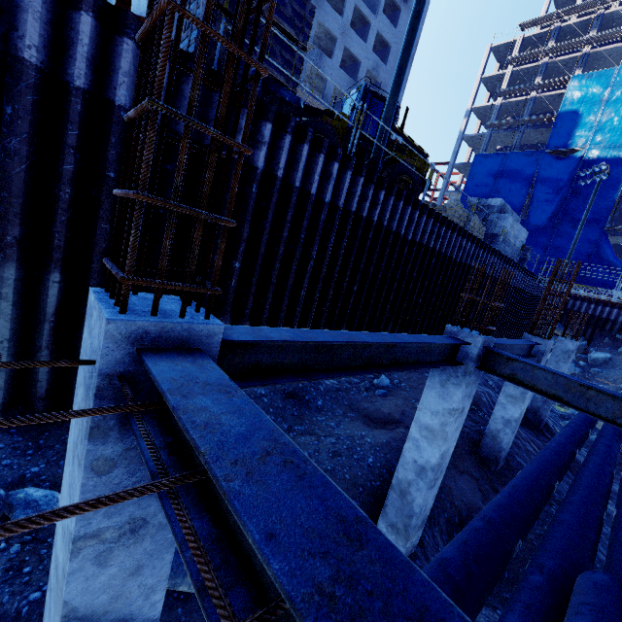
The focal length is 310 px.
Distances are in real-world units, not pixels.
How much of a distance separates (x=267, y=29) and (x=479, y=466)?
35.0ft

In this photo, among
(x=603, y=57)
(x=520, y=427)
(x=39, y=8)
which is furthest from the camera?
(x=603, y=57)

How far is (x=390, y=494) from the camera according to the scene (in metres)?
5.82

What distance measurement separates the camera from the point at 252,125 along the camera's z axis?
616 cm

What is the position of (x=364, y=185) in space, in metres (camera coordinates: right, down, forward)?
(1.49, -3.47, 8.57)

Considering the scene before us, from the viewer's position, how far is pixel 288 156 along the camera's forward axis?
682 centimetres

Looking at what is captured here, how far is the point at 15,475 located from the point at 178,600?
9.60ft

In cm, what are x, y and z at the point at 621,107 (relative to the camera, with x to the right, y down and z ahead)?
(3164, -2075, 3169)

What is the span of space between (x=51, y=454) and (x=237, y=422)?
5559mm

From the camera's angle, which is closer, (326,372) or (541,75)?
(326,372)

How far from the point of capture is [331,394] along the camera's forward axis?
911cm

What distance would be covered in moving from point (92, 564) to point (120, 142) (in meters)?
5.38

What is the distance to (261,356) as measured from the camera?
8.14 feet

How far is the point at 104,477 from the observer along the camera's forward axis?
5.51 ft

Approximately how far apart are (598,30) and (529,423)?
48.9 m

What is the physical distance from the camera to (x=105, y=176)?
4.82m

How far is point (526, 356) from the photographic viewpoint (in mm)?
7918

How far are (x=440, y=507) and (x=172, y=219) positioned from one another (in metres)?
8.53

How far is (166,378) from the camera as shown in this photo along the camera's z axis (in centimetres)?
136

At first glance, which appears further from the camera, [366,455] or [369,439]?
[369,439]

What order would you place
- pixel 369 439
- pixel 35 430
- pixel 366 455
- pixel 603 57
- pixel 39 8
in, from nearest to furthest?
pixel 39 8 < pixel 35 430 < pixel 366 455 < pixel 369 439 < pixel 603 57

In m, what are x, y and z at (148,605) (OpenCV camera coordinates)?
(-1.12, 2.03, 2.14)

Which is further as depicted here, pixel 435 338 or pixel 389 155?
pixel 389 155
